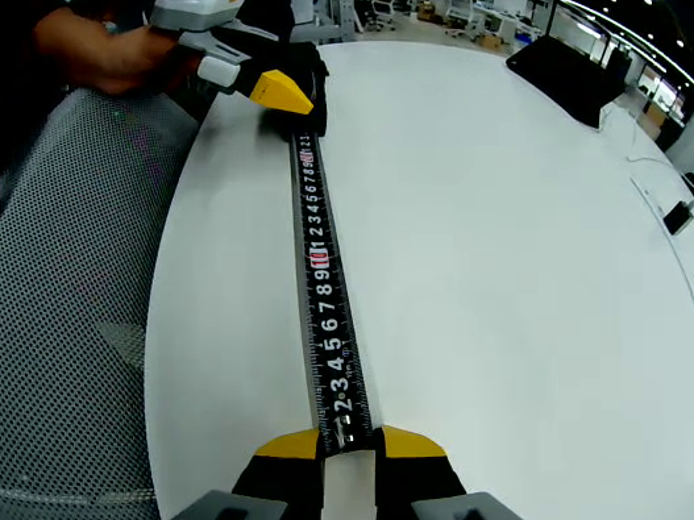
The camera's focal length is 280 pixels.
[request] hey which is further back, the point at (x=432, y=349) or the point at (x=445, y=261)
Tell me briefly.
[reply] That's the point at (x=445, y=261).
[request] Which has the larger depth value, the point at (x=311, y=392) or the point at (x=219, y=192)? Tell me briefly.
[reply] The point at (x=219, y=192) is the more distant one.
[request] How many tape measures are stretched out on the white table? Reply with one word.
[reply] One
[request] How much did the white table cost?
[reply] Can't tell from the photo.
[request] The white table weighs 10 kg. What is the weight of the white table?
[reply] The white table weighs 10 kg.
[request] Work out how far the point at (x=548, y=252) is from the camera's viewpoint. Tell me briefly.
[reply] I'd say 166 mm.
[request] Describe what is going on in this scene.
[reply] A black measuring tape with white numbers is stretched across a white table, with its near end between the yellow-tipped jaws of a gripper. At the far end, a person's hand and another yellow-tipped gripper can be seen. A grey mesh surface is on the left, and an office-like room with chairs and boxes is in the background.
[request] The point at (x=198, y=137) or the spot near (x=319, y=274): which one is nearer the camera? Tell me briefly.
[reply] Should be the spot near (x=319, y=274).
